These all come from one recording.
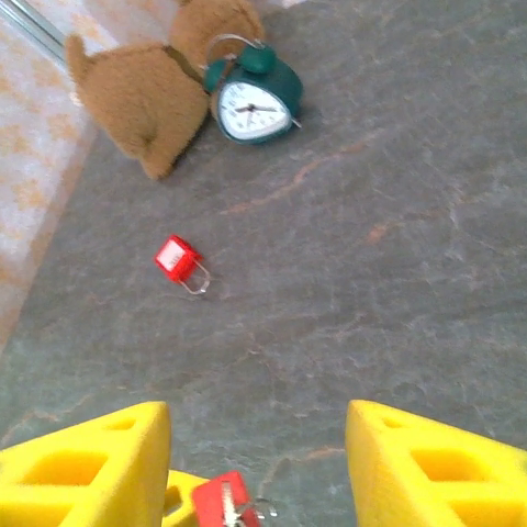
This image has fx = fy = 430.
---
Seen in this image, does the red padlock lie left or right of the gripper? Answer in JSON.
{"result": "left"}

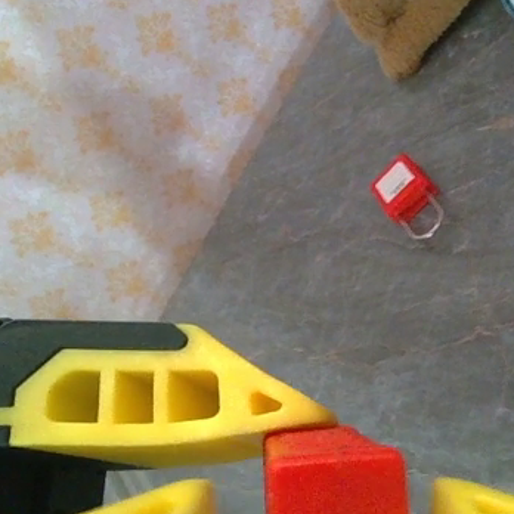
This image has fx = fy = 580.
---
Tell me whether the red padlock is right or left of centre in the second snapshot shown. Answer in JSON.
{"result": "right"}

